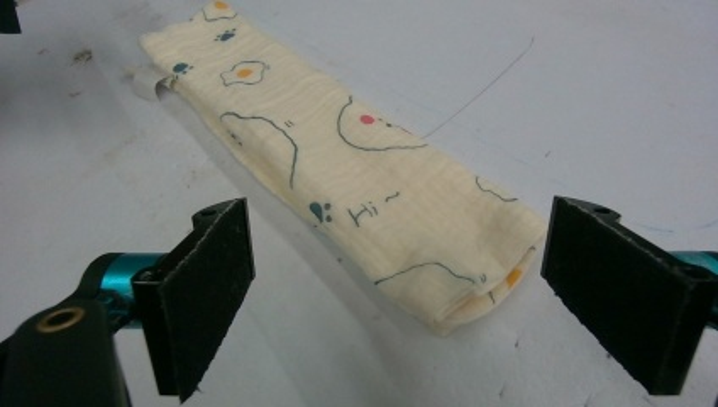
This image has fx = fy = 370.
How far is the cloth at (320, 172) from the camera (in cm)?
19.5
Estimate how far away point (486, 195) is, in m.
0.160
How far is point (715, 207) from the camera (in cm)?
16.0
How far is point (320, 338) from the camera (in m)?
0.155
